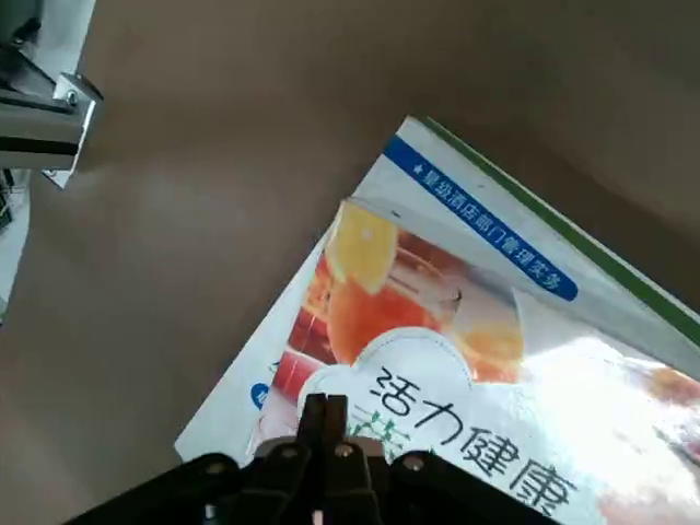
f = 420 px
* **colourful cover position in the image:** <459, 362>
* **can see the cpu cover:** false
